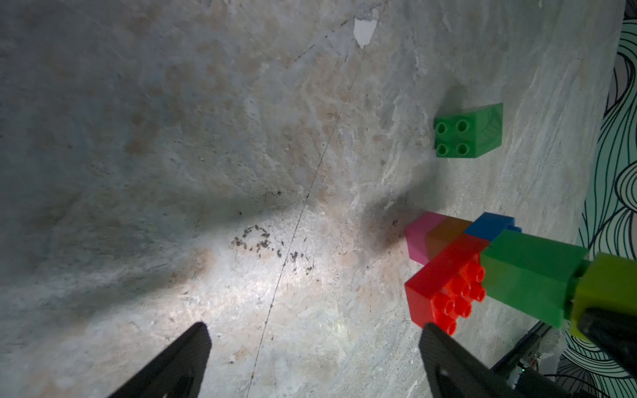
Which is closest to the camera between the loose green brick at <467, 131> and the red brick at <445, 285>?
Answer: red brick
how far the loose green brick at <467, 131> from the red brick at <445, 285>
I need it in inches. Number only.
Answer: 4.4
How far is point <248, 75> from me, looking through this camera? I need it in inches. Number only.
Answer: 4.5
Give me the depth of point <233, 173>. I need it in inches. Number only.
Answer: 4.7
